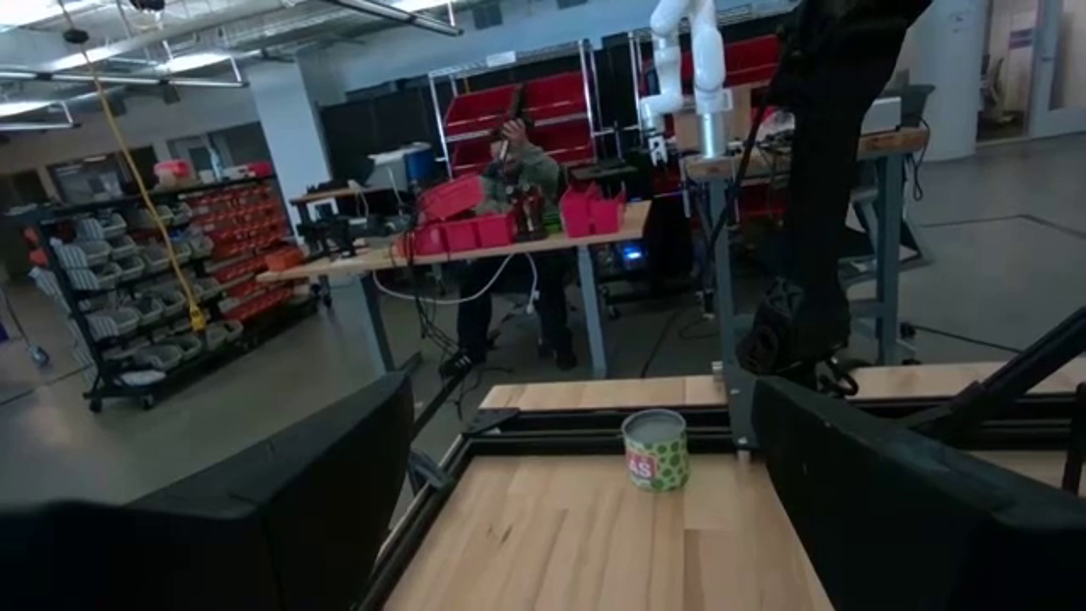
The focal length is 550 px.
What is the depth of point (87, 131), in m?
4.685
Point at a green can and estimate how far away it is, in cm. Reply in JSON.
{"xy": [655, 450], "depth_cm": 53.1}
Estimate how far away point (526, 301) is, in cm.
273.5
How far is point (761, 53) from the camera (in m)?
3.691
